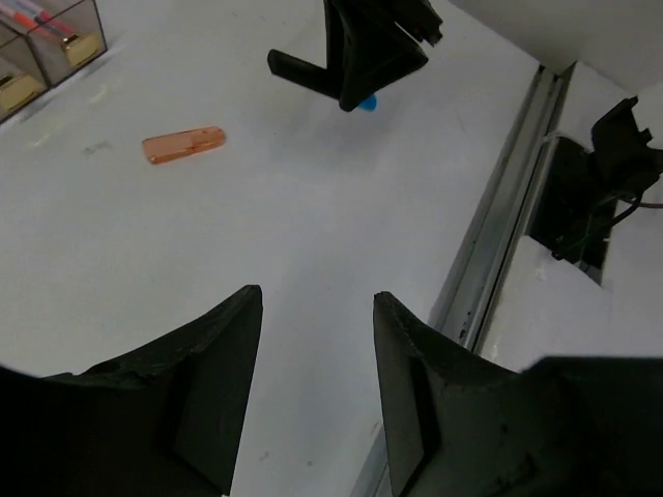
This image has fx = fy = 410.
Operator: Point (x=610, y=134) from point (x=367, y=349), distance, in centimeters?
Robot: Straight line: 36.1 centimeters.
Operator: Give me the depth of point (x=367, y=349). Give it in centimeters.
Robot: Somewhere near 40.5 centimeters.
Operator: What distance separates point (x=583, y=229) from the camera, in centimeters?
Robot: Maybe 52.3 centimeters.
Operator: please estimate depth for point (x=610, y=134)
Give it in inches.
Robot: Approximately 17.7 inches.
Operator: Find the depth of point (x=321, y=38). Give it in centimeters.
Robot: That's 55.3 centimeters.
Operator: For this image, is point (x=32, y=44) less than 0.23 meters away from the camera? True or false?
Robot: false
